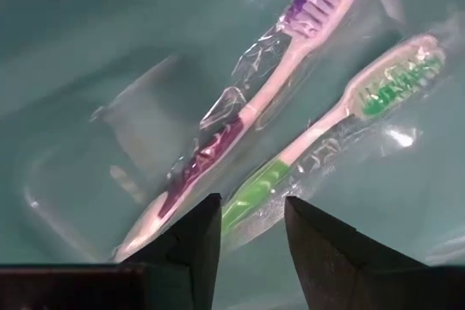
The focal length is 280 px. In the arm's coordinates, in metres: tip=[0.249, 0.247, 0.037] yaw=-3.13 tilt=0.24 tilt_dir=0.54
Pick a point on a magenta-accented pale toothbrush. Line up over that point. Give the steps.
Magenta-accented pale toothbrush: pixel (310, 20)
Going straight down, the gripper lands at: (259, 182)
Offset right in the image ≈ 0.015 m
Offset up in the image ≈ 0.065 m
Image right, in the arm's axes = (cos(yaw), sin(yaw)) = (cos(-3.13), sin(-3.13)) = (-1.000, -0.012)
Image up, in the arm's axes = (-sin(yaw), cos(yaw)) = (0.012, -1.000)
Move = offset right · image right + offset up · image up = 0.015 · (-1.000, -0.012) + 0.065 · (0.012, -1.000) = (-0.014, -0.065) m
Goal = tip + move = (0.249, 0.247) + (-0.014, -0.065) = (0.235, 0.182) m
Length of the move = √((-0.014)² + (-0.065)²) = 0.066 m
Already lined up (within 0.02 m)? 0.066 ≥ 0.02, so no
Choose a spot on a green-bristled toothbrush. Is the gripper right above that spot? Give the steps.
Green-bristled toothbrush: pixel (404, 69)
Going straight down, the gripper lands at: (259, 182)
Offset right in the image ≈ 0.050 m
Offset up in the image ≈ 0.049 m
Image right, in the arm's axes = (cos(yaw), sin(yaw)) = (cos(-3.13), sin(-3.13)) = (-1.000, -0.012)
Image up, in the arm's axes = (-sin(yaw), cos(yaw)) = (0.012, -1.000)
Move = offset right · image right + offset up · image up = 0.050 · (-1.000, -0.012) + 0.049 · (0.012, -1.000) = (-0.049, -0.050) m
Goal = tip + move = (0.249, 0.247) + (-0.049, -0.050) = (0.200, 0.197) m
Length of the move = √((-0.049)² + (-0.050)²) = 0.070 m
Lined up (within 0.02 m)? 0.070 ≥ 0.02, so no
